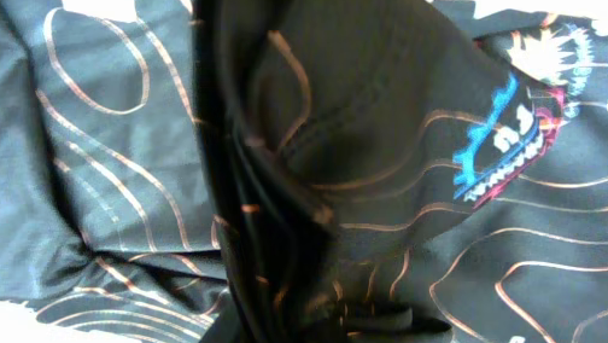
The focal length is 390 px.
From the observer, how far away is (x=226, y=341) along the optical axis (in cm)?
6.6

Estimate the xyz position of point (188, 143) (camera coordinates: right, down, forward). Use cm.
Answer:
(-4.6, -1.1, 15.2)

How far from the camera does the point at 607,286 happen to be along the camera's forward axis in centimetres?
16.6

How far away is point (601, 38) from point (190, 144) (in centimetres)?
14.6

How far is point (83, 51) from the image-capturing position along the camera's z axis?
14.2 cm

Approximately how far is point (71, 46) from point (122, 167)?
50mm

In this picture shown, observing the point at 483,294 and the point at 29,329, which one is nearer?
the point at 483,294

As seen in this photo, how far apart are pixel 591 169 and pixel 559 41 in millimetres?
49

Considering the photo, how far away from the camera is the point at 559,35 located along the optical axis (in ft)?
0.439

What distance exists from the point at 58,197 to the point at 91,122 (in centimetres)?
4.0

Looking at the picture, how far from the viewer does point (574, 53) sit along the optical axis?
0.445 ft

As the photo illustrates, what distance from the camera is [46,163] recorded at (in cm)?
15.7

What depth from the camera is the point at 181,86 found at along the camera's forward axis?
5.64 inches

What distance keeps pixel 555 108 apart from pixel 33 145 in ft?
0.653

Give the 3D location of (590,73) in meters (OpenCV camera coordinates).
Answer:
(0.096, -0.033, 0.138)

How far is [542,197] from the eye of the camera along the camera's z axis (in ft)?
0.503

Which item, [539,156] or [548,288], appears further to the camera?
[548,288]

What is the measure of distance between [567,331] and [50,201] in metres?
0.229

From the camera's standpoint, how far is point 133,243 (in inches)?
6.51

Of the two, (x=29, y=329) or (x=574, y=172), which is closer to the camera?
(x=574, y=172)

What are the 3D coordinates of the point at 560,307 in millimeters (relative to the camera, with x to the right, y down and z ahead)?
(107, 57, 171)

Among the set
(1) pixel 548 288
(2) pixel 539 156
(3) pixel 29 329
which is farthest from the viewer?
(3) pixel 29 329

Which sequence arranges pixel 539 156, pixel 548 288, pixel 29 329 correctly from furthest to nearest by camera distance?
pixel 29 329
pixel 548 288
pixel 539 156
